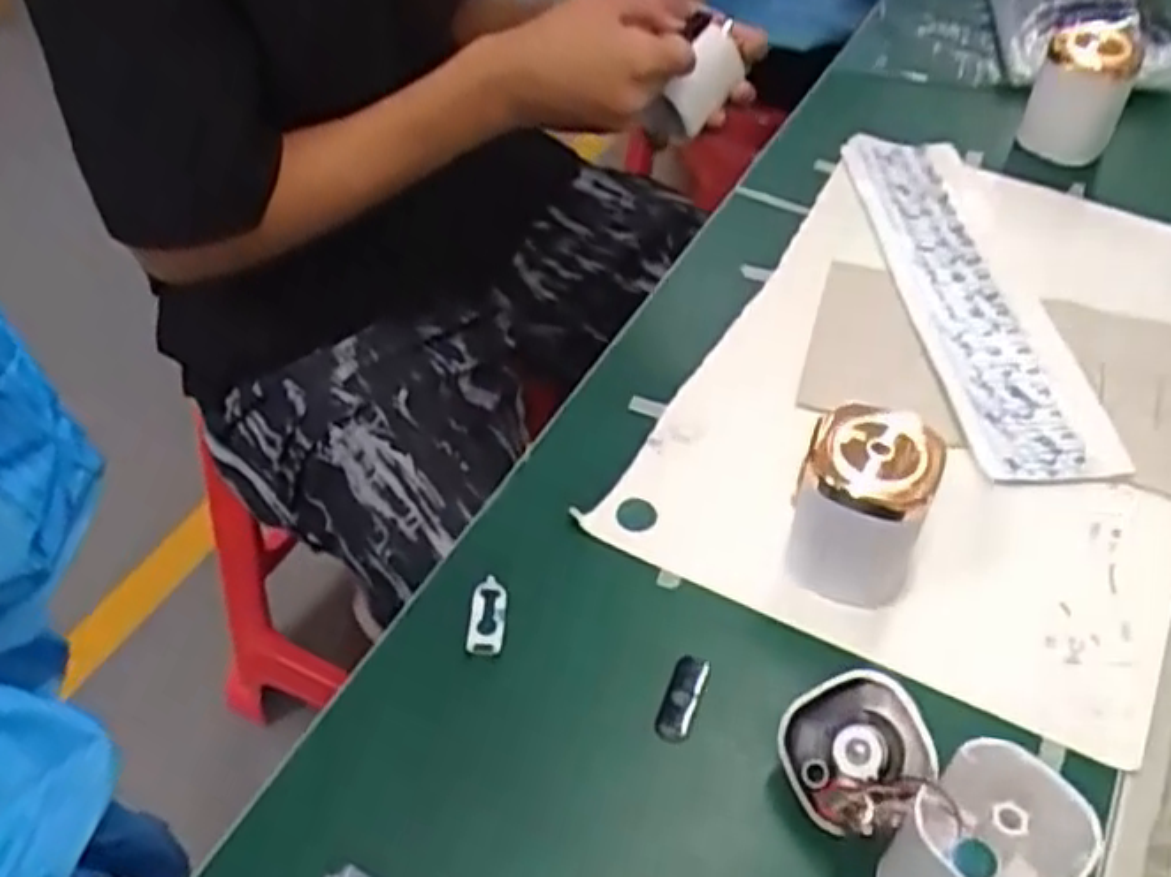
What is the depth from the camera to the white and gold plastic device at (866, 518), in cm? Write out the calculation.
Edges: (891, 409), (830, 599)
Actual size parallel to the image plane ≈ 8.9 cm
Size in the image = √((891 − 830)² + (599 − 409)²) = 200 px
Focal length ≈ 1110 px
Depth = focal length × actual size ÷ size in the image = 1110 × 8.9 ÷ 200 = 49.4 cm
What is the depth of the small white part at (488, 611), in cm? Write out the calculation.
Edges: (492, 575), (481, 656)
Actual size parallel to the image plane ≈ 3.6 cm
Size in the image = √((492 − 481)² + (656 − 575)²) = 82 px
Depth = focal length × actual size ÷ size in the image = 1110 × 3.6 ÷ 82 = 48.7 cm
